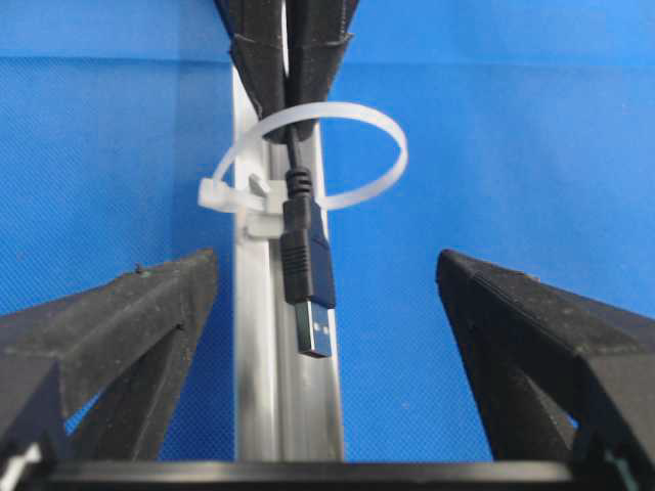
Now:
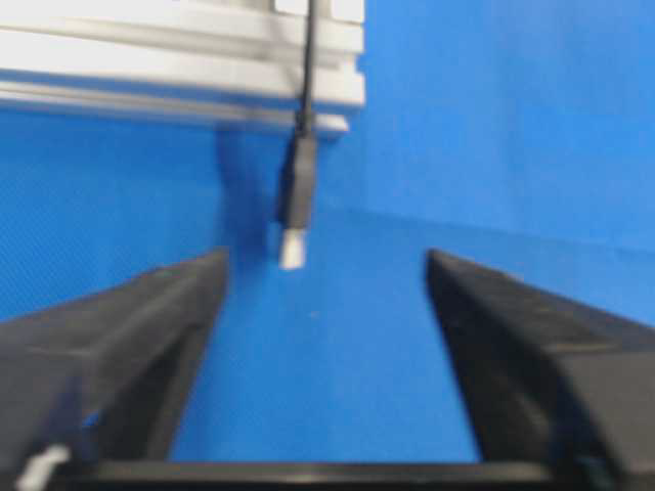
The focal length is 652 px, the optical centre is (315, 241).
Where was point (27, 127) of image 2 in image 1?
out of view
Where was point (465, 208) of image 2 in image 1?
out of view
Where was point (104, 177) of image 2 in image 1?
out of view
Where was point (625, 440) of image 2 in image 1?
on the gripper
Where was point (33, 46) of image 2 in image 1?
out of view
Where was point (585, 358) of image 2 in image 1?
on the gripper
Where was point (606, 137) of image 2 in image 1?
out of view
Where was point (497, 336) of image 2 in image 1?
on the gripper
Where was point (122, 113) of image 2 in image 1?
out of view
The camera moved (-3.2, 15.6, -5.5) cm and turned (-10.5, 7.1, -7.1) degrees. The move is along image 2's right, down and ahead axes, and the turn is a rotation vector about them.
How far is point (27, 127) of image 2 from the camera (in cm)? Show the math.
In image 1: out of view, so can't triangulate
Depth ≈ 20.6 cm
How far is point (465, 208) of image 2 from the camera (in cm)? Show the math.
In image 1: out of view, so can't triangulate
Depth ≈ 23.8 cm
